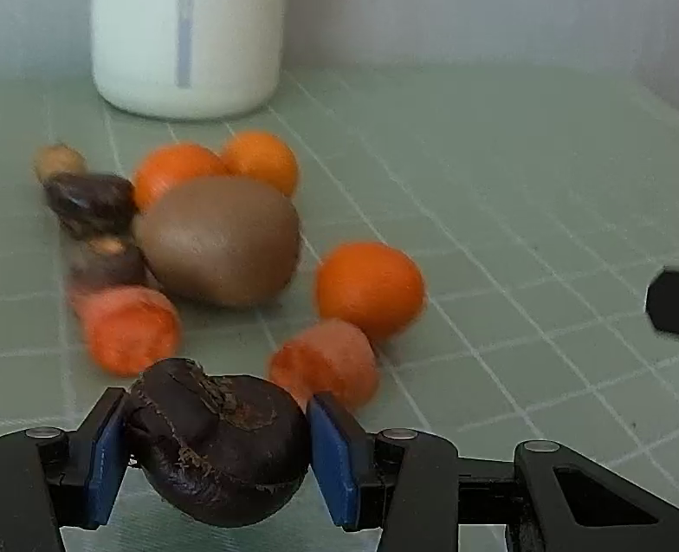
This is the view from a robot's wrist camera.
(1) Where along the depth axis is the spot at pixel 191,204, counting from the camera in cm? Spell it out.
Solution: Twenty-two centimetres
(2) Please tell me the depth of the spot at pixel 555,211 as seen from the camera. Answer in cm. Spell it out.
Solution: Thirty-five centimetres
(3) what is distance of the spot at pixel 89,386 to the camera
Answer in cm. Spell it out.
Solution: Twenty centimetres
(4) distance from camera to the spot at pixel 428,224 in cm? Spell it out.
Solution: Thirty-two centimetres
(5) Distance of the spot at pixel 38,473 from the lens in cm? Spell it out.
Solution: Eight centimetres
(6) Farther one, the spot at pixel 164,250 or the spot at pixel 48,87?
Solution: The spot at pixel 48,87
